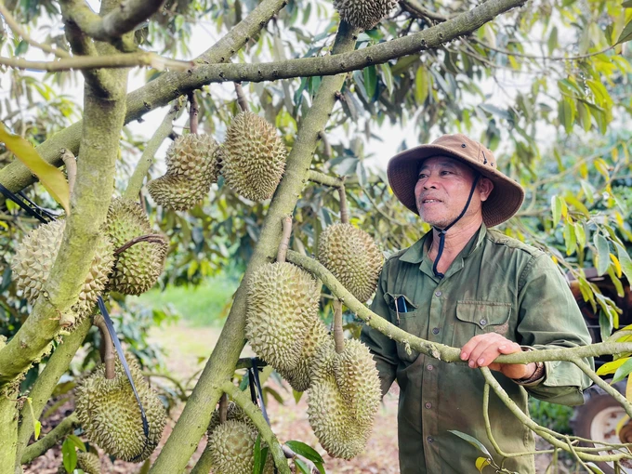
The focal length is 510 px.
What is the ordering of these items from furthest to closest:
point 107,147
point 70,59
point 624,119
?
1. point 624,119
2. point 107,147
3. point 70,59

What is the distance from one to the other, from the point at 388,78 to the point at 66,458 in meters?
1.73

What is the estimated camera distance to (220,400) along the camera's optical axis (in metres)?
1.43

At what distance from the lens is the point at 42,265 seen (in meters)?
1.14

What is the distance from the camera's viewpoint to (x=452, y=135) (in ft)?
5.98

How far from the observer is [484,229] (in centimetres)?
181

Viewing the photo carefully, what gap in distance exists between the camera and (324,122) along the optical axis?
5.32ft

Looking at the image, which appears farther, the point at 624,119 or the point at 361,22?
the point at 624,119

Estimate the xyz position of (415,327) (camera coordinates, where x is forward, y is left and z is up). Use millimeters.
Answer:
(1691, -330, -299)

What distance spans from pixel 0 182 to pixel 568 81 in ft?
7.19

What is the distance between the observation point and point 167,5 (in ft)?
8.57

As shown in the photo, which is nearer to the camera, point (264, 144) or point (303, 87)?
point (264, 144)

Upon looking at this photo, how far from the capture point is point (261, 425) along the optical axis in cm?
126

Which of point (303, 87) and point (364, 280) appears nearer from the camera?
point (364, 280)

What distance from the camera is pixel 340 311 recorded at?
132cm

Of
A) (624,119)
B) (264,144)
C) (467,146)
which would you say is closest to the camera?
(264,144)

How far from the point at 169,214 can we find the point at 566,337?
226 centimetres

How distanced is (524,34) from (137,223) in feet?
9.02

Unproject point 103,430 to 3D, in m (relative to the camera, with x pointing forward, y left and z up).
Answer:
(1.40, 0.58, -0.53)

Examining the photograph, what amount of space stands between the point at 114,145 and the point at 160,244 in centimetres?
63

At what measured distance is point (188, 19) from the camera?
2.95 metres

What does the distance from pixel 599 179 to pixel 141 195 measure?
542 cm

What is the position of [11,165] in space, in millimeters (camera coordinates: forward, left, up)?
(1304, 775, 181)
